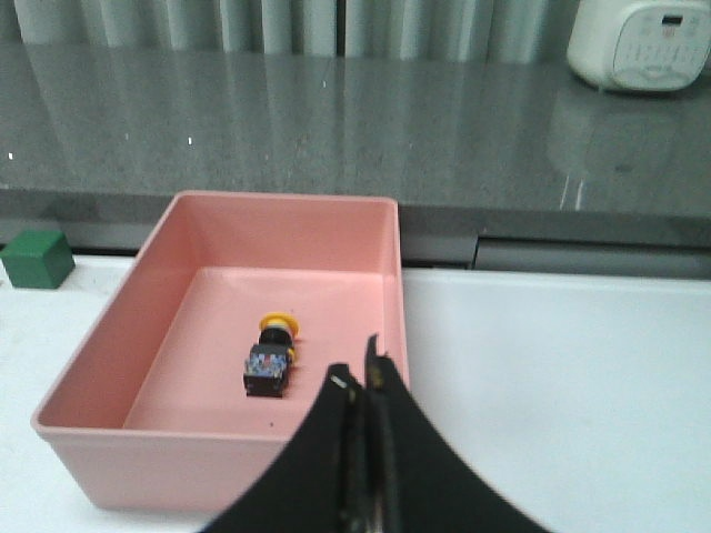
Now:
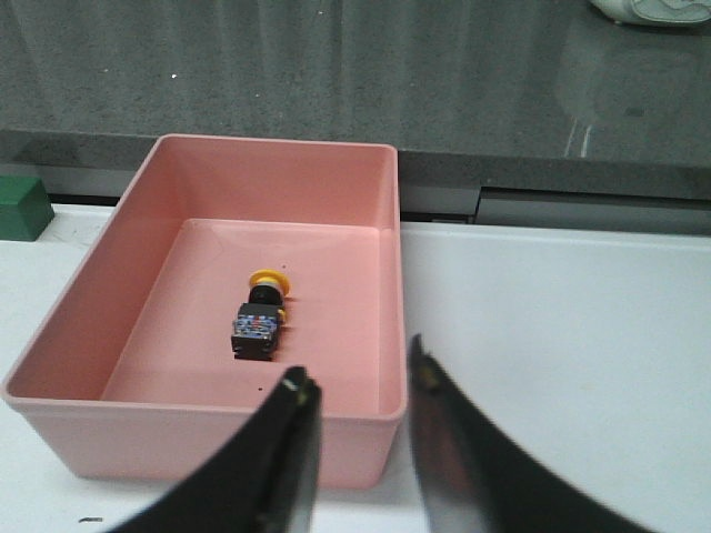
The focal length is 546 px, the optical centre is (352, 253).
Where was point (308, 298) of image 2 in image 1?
[315, 339]
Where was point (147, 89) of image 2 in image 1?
[165, 152]
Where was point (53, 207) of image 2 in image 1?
[74, 258]
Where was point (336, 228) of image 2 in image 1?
[341, 277]
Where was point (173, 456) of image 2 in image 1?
[188, 487]
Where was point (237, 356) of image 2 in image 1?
[248, 393]
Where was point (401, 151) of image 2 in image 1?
[401, 205]
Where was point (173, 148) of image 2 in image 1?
[189, 203]
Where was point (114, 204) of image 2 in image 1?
[134, 255]
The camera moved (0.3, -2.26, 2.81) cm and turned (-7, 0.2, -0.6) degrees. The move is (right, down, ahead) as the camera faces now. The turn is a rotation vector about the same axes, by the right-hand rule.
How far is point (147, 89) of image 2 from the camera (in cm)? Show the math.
In image 1: (165, 152)
Lens distortion: small
With the camera's turn undone = (165, 152) rotated by (7, -0.2, 0.6) degrees = (158, 79)
Shift in x = 158 - 147 = 11 px
Pixels from centre = 158 - 352 = -194 px
Depth = (focal length · move right - pixels from centre · move ahead) / shift = (546 · 0.3 - (-194) · 2.81) / 11 = (163.8 - (-545.14)) / 11 = 708.94 / 11 = 64.4 cm
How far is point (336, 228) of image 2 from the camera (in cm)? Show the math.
In image 1: (341, 277)
Lens distortion: small
With the camera's turn undone = (341, 277) rotated by (7, -0.2, 0.6) degrees = (339, 210)
Shift in y = 210 - 228 = -18 px
Pixels from centre = 210 - 253 = -43 px
Depth = (focal length · move down - pixels from centre · move ahead) / shift = (546 · (-2.26) - (-43) · 2.81) / (-18) = (-1233.96 - (-120.83)) / (-18) = -1113.13 / (-18) = 61.8 cm
